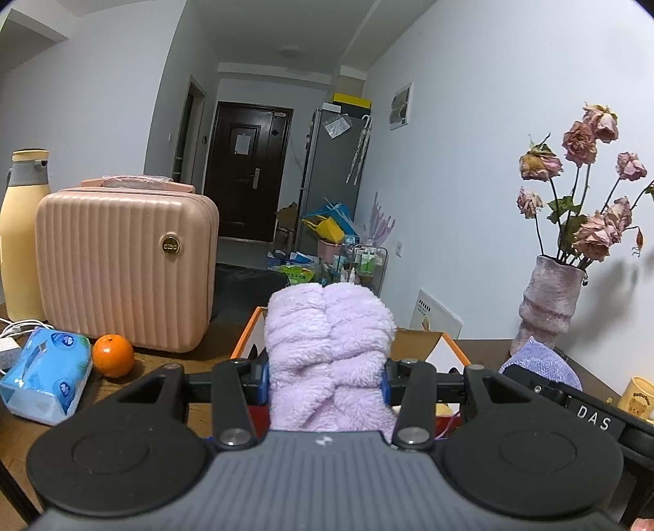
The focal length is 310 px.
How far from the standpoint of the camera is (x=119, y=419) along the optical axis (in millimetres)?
56

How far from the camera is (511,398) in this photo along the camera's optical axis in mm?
79

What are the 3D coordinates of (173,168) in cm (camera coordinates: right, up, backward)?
(-171.1, 117.8, -300.1)

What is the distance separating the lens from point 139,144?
2.017 meters

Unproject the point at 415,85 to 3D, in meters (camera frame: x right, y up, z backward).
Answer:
(0.618, 1.300, -1.764)

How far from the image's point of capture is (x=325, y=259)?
8.748 ft

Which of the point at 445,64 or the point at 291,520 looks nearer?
the point at 291,520

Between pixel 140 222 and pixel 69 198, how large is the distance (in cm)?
13.0

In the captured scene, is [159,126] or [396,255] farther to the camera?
[159,126]

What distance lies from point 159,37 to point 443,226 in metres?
2.696

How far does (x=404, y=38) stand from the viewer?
6.417ft

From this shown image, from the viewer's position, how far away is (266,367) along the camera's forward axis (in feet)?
0.370

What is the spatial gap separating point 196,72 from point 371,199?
2462 millimetres

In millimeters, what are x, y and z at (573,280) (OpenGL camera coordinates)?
(496, -14, -464)

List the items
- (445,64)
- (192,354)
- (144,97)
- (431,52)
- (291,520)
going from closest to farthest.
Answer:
(291,520)
(192,354)
(445,64)
(431,52)
(144,97)

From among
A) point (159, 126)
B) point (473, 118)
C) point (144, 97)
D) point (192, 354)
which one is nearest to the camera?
point (192, 354)

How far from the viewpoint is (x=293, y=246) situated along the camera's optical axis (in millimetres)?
3161

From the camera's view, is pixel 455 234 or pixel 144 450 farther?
pixel 455 234

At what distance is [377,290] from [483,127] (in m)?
1.327

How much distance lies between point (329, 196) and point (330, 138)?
0.569 meters

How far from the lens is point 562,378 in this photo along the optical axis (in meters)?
0.160

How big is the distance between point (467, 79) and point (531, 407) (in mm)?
1612

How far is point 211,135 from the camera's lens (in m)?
3.964
